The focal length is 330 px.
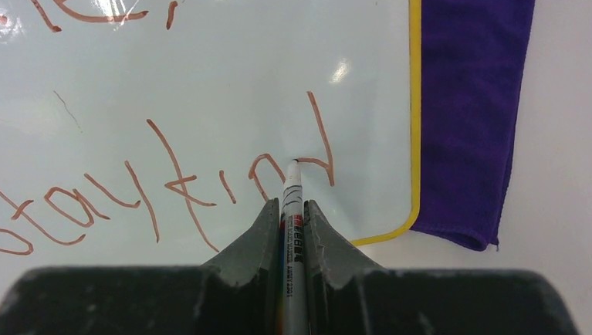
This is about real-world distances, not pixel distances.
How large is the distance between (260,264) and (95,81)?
6.54 inches

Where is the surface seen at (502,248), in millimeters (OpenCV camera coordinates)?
(152, 60, 244)

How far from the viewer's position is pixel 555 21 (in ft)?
1.046

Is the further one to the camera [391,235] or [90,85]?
[391,235]

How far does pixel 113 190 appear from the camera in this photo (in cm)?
22.3

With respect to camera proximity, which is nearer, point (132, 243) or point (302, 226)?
point (302, 226)

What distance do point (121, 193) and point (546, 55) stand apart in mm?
378

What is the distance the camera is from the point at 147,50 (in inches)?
7.07

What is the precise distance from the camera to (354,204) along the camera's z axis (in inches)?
9.50

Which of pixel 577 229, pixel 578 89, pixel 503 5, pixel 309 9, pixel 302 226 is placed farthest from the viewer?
pixel 503 5

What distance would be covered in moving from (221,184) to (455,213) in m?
0.177

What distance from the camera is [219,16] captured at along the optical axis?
6.83 inches

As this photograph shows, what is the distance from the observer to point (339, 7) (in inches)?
6.88

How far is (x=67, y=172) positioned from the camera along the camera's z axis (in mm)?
214

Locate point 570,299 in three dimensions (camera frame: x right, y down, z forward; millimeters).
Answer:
(186, 90, 224)

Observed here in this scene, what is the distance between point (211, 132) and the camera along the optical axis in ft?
0.678

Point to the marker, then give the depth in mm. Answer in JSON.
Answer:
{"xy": [292, 214], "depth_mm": 128}

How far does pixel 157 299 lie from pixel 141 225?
23.0 centimetres
